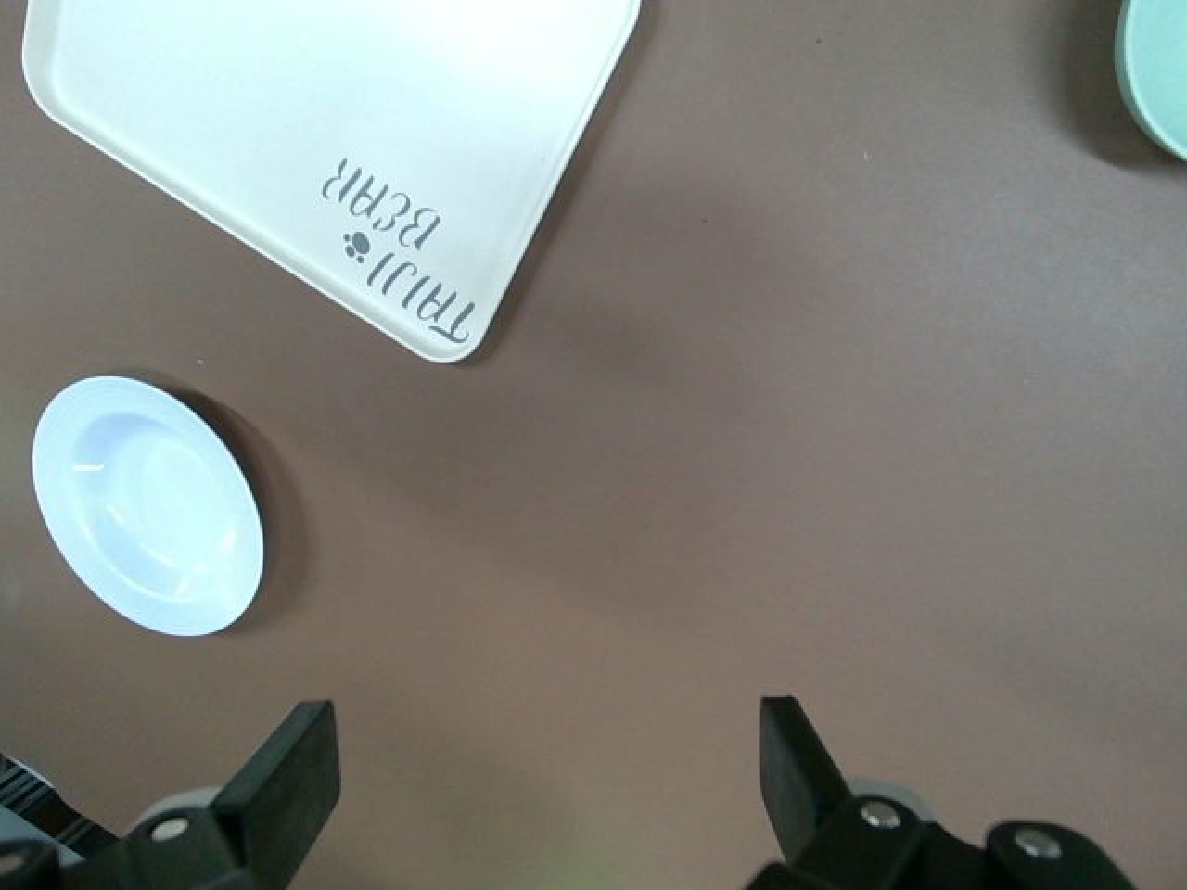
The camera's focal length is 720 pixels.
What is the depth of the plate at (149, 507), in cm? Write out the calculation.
True size ≈ 21.9 cm
Edges: (69, 388), (227, 625)
Size in the image = √((227 − 69)² + (625 − 388)²) = 285 px
Distance = focal length × true size / size in the image = 720 × 21.9 / 285 = 55.3 cm
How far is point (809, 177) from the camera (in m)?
0.39
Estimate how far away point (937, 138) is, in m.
0.37
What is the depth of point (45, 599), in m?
0.68
